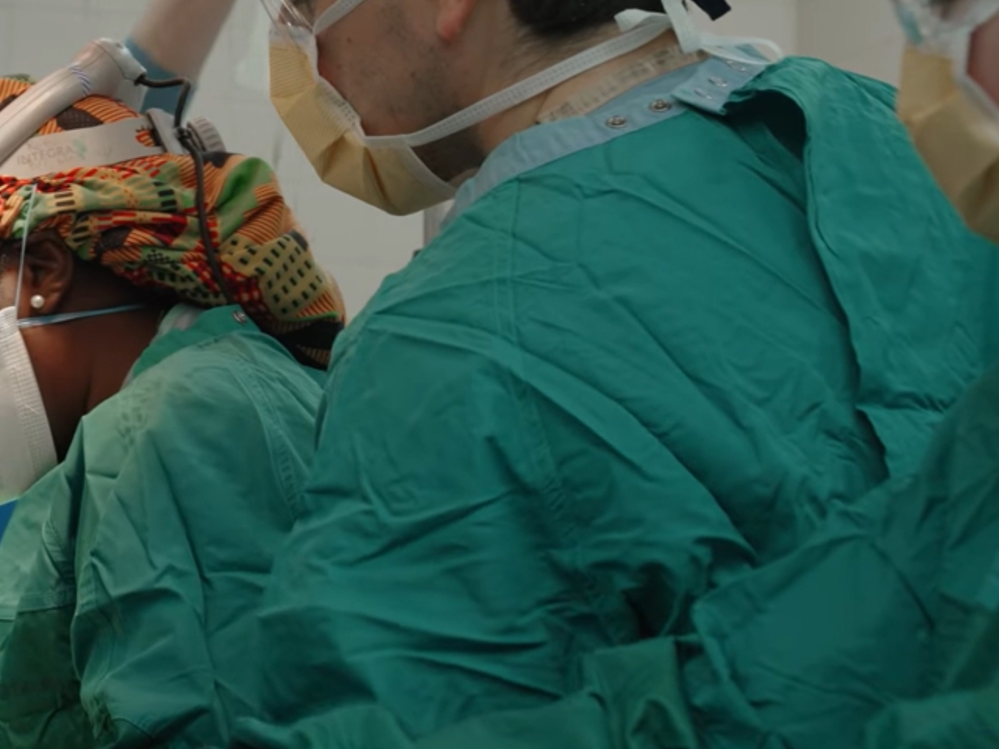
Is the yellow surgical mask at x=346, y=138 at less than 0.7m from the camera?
No.
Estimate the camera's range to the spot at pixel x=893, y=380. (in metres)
About 1.30m.
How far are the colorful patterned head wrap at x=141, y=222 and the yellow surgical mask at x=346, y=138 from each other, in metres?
About 0.21m.
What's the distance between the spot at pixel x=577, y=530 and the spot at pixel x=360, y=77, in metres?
About 0.31m.
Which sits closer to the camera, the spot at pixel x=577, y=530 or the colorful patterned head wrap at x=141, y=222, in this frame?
The spot at pixel x=577, y=530.
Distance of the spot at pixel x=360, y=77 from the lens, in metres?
About 1.49m.
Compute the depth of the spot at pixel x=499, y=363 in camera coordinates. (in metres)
About 1.31m.
